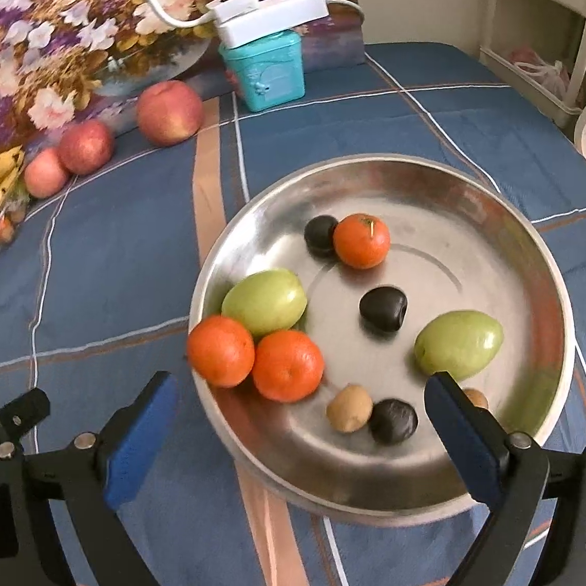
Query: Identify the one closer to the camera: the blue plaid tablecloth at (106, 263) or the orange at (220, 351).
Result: the orange
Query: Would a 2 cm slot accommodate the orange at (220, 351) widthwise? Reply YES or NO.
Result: NO
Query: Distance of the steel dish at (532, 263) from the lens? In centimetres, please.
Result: 16.7 cm
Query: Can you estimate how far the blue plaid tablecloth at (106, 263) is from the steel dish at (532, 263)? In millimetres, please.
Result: 337 mm
